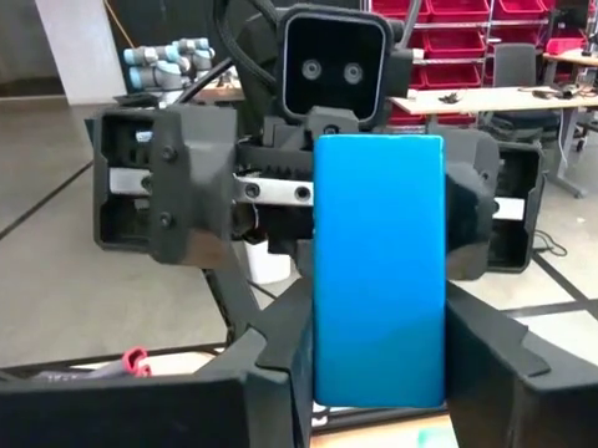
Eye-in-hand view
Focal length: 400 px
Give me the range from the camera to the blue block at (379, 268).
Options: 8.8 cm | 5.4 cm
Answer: 8.8 cm
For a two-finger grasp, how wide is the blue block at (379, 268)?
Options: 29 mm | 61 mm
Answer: 29 mm
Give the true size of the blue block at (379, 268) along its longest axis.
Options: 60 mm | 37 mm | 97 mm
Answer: 60 mm
